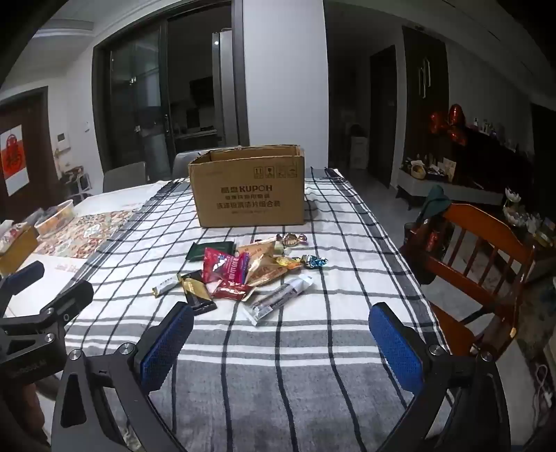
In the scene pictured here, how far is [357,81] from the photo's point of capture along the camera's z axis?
2.761m

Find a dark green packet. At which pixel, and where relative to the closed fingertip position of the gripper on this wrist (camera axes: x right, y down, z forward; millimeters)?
[198,251], offset (-156, -15, 250)

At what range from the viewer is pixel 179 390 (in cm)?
17.3

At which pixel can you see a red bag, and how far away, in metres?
(222,266), 0.310 metres

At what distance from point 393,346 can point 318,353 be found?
0.164 meters

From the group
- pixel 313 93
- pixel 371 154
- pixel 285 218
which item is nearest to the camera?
pixel 285 218

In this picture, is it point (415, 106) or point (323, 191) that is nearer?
point (323, 191)

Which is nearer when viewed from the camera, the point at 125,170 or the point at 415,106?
the point at 125,170

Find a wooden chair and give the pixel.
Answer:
(483, 257)

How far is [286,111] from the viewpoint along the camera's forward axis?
134.7 centimetres

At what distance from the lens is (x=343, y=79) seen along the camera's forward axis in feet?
9.388

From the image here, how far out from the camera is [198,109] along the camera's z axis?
10.286ft

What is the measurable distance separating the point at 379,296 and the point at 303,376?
16.0cm

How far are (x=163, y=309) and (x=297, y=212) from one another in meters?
0.313

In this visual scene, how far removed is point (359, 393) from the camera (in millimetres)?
170

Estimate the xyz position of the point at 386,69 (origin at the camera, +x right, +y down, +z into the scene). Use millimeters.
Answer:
(1479, -2403, 2024)

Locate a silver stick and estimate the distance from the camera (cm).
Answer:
(278, 301), 27.5 cm

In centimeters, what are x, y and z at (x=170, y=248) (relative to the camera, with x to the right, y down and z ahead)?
(-23.2, 1.8, 40.8)

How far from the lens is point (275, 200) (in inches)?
16.76

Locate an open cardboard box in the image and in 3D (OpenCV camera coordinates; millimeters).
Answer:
[248, 188], at (-64, -101, 411)

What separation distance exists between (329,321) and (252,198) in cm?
27.8

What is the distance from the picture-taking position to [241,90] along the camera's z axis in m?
1.261
